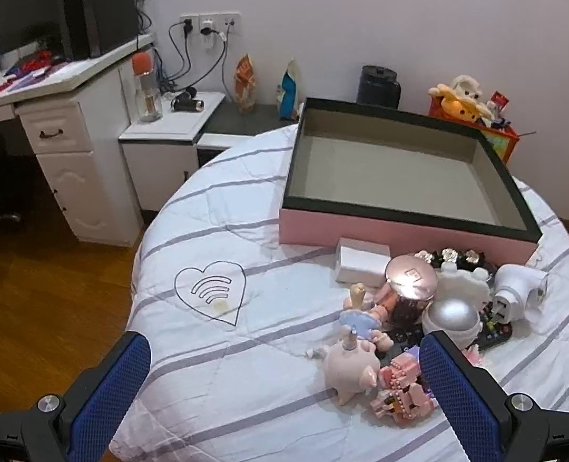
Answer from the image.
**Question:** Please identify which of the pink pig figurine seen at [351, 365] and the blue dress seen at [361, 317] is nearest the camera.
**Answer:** pink pig figurine

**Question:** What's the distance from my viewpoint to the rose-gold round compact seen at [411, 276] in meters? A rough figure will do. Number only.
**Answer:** 0.24

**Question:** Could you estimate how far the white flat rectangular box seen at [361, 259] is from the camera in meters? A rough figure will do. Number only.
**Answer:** 0.28

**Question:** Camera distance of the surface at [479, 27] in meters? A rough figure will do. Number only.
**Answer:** 0.89

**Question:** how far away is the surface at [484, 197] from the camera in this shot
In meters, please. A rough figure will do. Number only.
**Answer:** 0.39

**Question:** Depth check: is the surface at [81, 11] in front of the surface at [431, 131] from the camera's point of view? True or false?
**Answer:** False.

